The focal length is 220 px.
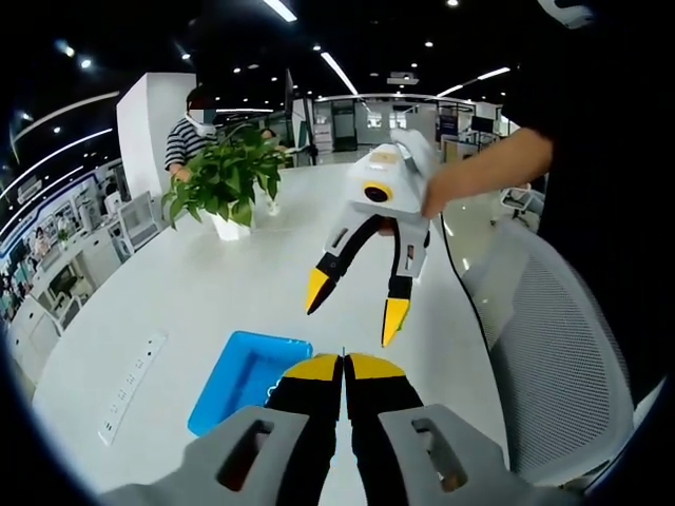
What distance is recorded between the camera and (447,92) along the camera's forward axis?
4.411m

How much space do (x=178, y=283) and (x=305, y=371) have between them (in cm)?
57.0

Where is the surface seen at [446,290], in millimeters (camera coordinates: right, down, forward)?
(203, 72, 393)

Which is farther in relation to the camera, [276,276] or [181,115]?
[181,115]

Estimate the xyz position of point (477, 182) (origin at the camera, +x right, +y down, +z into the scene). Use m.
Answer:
(0.176, -0.092, 0.240)

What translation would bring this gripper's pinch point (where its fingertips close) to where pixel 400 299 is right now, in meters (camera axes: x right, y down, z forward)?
(0.055, -0.012, 0.097)

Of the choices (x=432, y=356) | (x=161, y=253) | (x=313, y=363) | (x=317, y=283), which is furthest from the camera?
(x=161, y=253)

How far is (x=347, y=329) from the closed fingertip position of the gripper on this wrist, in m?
0.236

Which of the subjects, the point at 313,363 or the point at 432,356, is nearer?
the point at 313,363

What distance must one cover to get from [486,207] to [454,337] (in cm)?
347.0

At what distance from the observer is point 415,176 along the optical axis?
0.611 feet

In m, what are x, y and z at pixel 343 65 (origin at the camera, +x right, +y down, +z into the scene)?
(0.039, -4.130, 3.614)

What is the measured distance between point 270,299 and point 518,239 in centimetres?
47.2

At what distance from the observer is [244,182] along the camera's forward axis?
0.529 meters

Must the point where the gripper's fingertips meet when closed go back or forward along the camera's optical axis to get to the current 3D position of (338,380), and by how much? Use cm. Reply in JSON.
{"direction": "back", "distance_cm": 2.9}

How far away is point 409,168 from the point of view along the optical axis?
0.182 meters

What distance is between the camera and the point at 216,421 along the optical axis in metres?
0.194

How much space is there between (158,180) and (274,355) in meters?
3.068

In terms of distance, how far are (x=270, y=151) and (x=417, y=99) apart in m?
6.156

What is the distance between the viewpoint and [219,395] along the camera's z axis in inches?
8.56

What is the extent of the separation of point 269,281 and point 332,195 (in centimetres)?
58.6

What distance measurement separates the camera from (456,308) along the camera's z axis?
350 mm

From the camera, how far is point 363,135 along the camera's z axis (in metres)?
5.634

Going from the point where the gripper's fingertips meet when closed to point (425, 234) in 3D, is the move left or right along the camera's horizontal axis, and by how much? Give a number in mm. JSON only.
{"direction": "right", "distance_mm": 84}

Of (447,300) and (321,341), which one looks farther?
(447,300)

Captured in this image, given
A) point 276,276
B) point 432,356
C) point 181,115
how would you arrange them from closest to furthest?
point 432,356, point 276,276, point 181,115

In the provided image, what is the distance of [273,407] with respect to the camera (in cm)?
5.9
